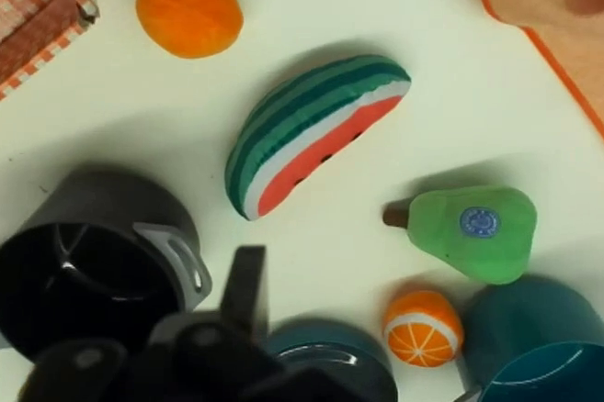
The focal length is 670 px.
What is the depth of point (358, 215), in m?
0.46
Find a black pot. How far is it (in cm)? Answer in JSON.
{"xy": [117, 201], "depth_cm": 39.0}
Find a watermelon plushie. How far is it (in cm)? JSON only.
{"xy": [320, 128], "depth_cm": 38.3}
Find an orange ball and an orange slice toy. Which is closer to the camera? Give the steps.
Orange ball: at (189, 5), depth ≈ 35.5 cm
Orange slice toy: at (423, 330), depth ≈ 47.3 cm
Comparison: 35.5 < 47.3
Closer: orange ball
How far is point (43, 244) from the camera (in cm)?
43.2
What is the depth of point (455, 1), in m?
0.40
